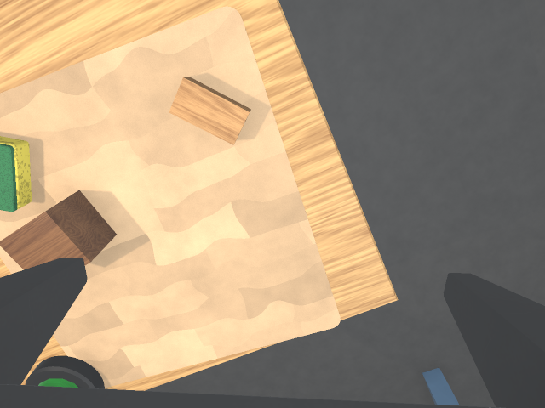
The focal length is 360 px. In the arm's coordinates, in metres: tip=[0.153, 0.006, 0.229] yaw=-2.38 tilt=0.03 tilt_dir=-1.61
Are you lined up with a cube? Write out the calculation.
Cube: pixel (60, 234)
Spot straight below the gripper: (272, 126)
Gap right in the picture ≈ -0.187 m
Gap up in the picture ≈ -0.090 m
Picture right, in the arm's axes = (cos(yaw), sin(yaw)) = (cos(-2.38), sin(-2.38)) = (-0.724, -0.690)
Picture up, in the arm's axes = (-sin(yaw), cos(yaw)) = (0.690, -0.724)
Move = gap right * picture right + gap up * picture up = -0.187 * (-0.724, -0.690) + (-0.090) * (0.690, -0.724) = (0.073, 0.194) m
Target = tip + move = (0.153, 0.006) + (0.073, 0.194) = (0.226, 0.200) m
Length of the move = sqrt(0.073^2 + 0.194^2) = 0.207 m
Lined up (within 0.02 m)? 0.207 >= 0.02, so no
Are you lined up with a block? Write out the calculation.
Block: pixel (209, 110)
Spot straight below the gripper: (272, 126)
Gap right in the picture ≈ -0.056 m
Gap up in the picture ≈ 0.017 m
Picture right, in the arm's axes = (cos(yaw), sin(yaw)) = (cos(-2.38), sin(-2.38)) = (-0.724, -0.690)
Picture up, in the arm's axes = (-sin(yaw), cos(yaw)) = (0.690, -0.724)
Move = gap right * picture right + gap up * picture up = -0.056 * (-0.724, -0.690) + 0.017 * (0.690, -0.724) = (0.052, 0.026) m
Target = tip + move = (0.153, 0.006) + (0.052, 0.026) = (0.205, 0.032) m
Length of the move = sqrt(0.052^2 + 0.026^2) = 0.058 m
Lined up (within 0.02 m)? 0.058 >= 0.02, so no
